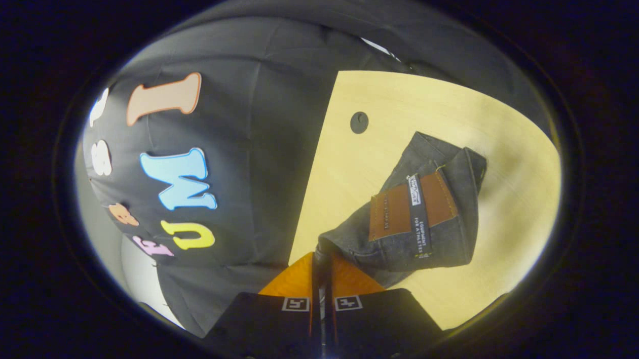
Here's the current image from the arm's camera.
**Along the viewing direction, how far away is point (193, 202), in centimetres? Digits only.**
54.2

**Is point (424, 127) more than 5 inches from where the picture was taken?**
Yes

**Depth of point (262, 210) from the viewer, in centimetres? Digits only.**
73.5

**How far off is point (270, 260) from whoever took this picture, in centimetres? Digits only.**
112.4

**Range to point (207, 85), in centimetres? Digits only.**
31.7

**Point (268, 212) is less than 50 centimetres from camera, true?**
No

